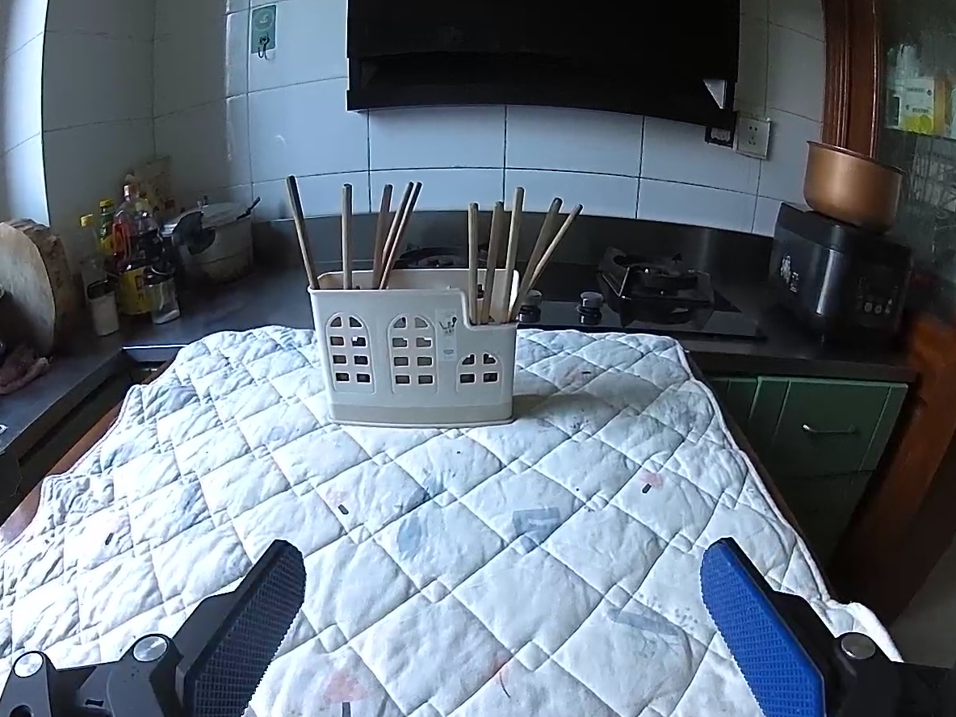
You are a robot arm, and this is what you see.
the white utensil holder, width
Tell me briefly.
19.1cm or so.
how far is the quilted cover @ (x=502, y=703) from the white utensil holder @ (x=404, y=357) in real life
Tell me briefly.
About 32.0cm apart.
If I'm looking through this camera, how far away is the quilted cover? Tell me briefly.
About 25.1cm from the camera.
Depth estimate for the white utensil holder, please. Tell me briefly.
Roughly 46.6cm.
